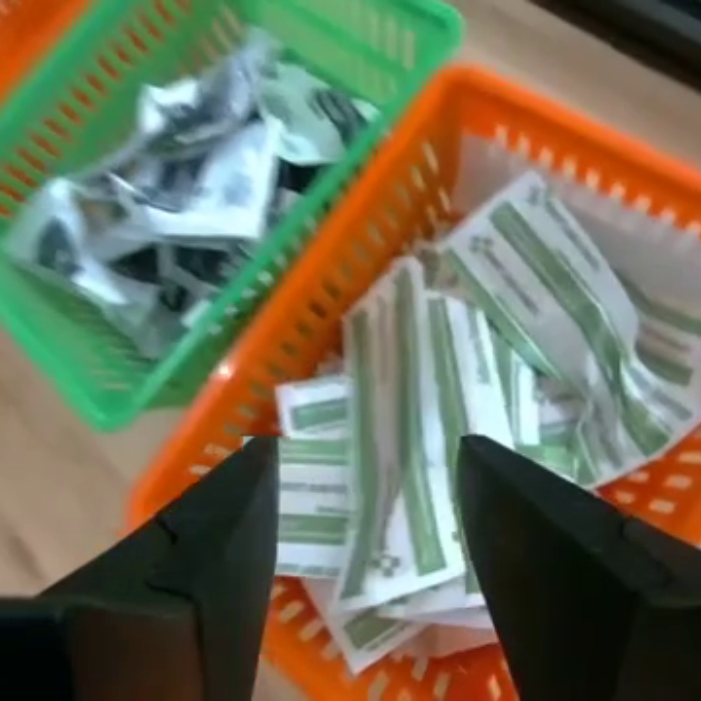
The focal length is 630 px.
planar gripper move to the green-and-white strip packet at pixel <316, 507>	1 cm to the left and 3 cm down
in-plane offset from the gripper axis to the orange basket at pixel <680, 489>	7 cm to the right and 2 cm down
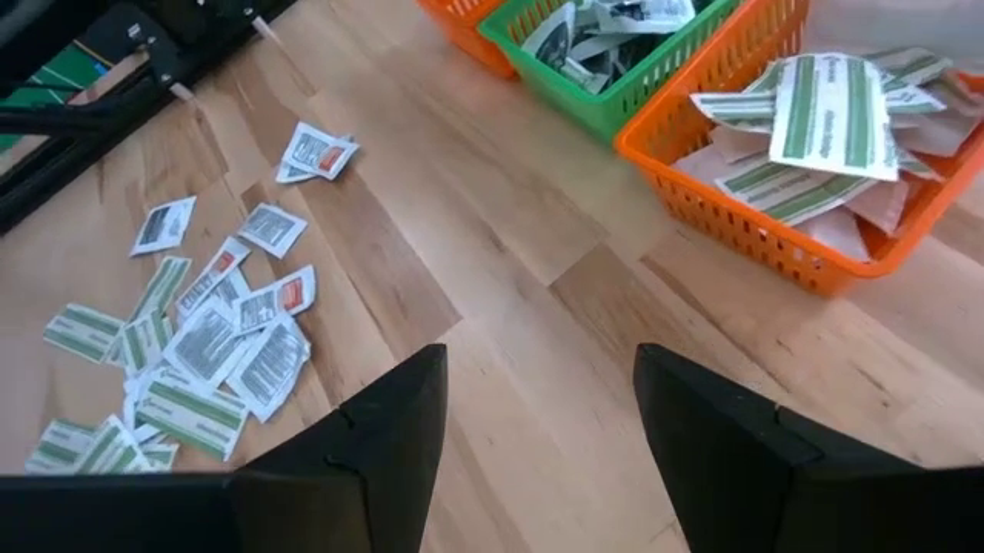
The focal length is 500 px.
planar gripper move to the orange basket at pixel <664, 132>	6 cm to the right and 4 cm up
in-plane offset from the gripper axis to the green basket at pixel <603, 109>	4 cm to the right and 5 cm up
